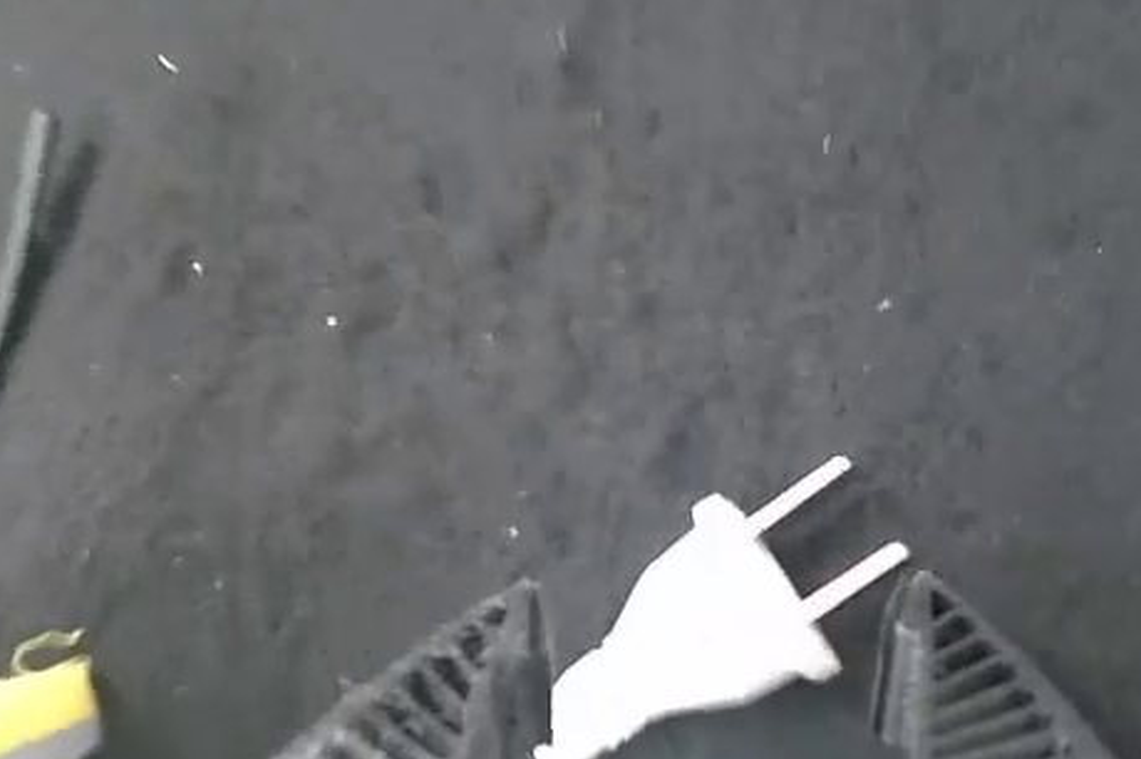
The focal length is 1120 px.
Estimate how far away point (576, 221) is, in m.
0.16
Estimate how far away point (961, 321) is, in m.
0.14
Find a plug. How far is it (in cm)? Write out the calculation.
Position in the image: (690, 618)
Endpoints: (678, 538), (740, 706)
Apparent span = sqrt((740 - 678)^2 + (706 - 538)^2) = 179 px
Actual span: about 2.3 cm
Distance = focal length * actual span / apparent span = 1120 * 2.3 / 179 = 14.4 cm
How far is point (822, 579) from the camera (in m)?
0.14
